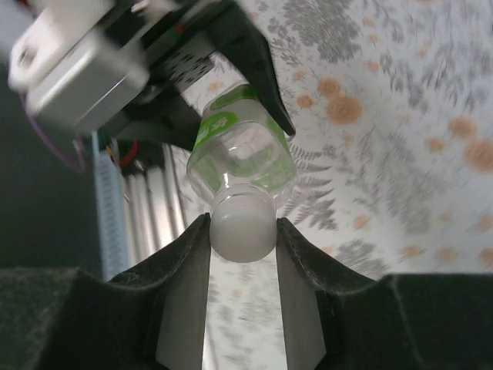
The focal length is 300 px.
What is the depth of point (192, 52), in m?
0.173
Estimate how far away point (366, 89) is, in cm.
41.3
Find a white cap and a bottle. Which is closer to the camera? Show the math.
White cap: at (243, 230), depth ~ 13.8 cm
Bottle: at (240, 167), depth ~ 17.2 cm
Comparison: 13.8 < 17.2
Closer to the camera: white cap
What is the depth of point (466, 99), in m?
0.377
